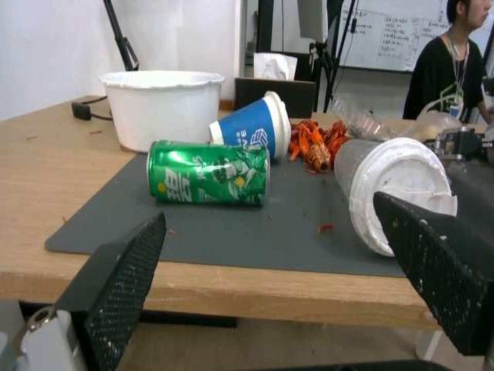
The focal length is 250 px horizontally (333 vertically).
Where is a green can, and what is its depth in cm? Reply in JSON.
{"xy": [186, 171], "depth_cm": 28.5}
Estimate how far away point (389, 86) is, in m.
2.67
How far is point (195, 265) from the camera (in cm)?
22.7
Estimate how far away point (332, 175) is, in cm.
40.2
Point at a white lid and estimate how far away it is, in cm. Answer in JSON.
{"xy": [400, 168], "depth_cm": 22.0}
